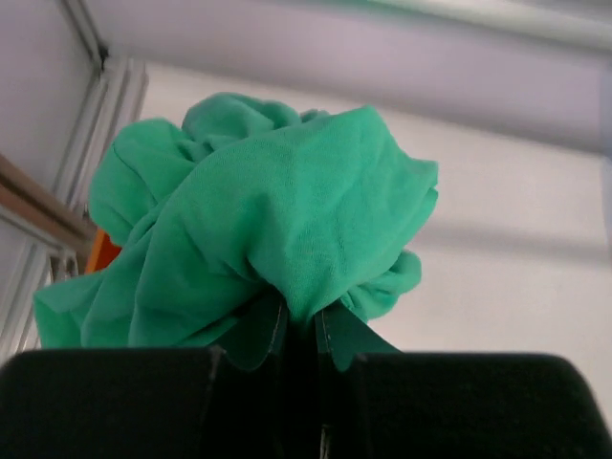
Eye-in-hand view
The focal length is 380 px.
Q: How far is the spot at [294, 91] from me, looking through this camera?
[a] 0.67 m
[b] 1.19 m
A: a
Q: In this image, which is closer: the spot at [400, 322] or the spot at [337, 158]?
[a] the spot at [400, 322]
[b] the spot at [337, 158]
A: b
Q: What's the distance from my viewpoint to the spot at [340, 25]?
[a] 1.03 m
[b] 0.55 m
[c] 0.29 m
A: b
Q: What depth would a depth sensor at the camera report for the spot at [474, 269]?
[a] 0.63 m
[b] 1.20 m
A: a
